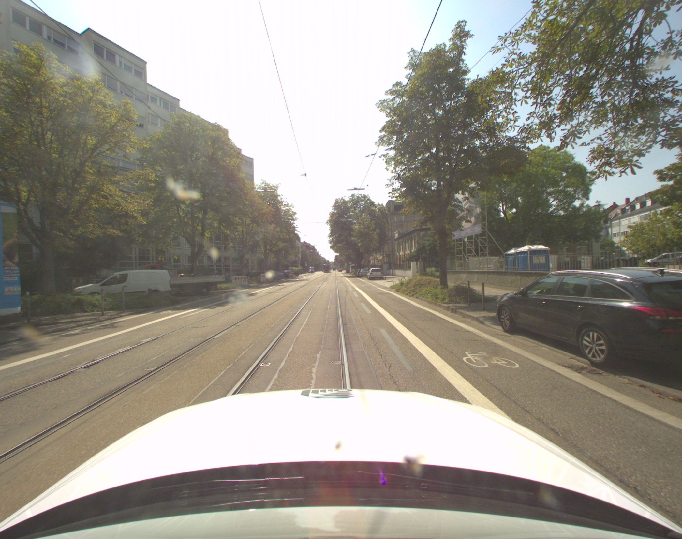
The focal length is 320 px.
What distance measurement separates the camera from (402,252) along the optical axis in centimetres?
7124

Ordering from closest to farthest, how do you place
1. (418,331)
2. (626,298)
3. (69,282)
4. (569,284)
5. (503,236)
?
(626,298), (569,284), (418,331), (69,282), (503,236)

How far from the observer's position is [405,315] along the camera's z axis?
34.1 ft

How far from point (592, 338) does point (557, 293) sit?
1.17 meters

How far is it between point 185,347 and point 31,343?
4.51 metres

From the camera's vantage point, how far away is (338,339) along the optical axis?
22.9 ft

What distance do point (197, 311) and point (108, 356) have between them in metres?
6.74

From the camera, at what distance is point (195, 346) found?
6629mm

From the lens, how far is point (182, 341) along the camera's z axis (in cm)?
705

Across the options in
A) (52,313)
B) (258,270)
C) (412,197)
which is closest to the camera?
(52,313)

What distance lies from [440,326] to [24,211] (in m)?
16.0

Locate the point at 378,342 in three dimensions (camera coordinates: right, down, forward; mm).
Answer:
(741, 1503, 6608)

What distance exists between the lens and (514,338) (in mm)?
7374

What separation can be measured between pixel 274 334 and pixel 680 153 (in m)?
7.71

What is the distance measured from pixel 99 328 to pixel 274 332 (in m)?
5.99

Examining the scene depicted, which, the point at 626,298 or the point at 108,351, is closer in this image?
the point at 626,298

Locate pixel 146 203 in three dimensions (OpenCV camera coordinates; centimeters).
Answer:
(-924, -308, 1442)

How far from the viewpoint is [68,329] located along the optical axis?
30.5 ft

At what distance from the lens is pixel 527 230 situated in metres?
36.7

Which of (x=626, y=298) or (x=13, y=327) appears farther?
(x=13, y=327)

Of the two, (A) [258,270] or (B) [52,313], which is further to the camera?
(A) [258,270]

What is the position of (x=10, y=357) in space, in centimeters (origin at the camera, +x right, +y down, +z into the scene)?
(-686, 181, 614)

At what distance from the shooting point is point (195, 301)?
1709 cm
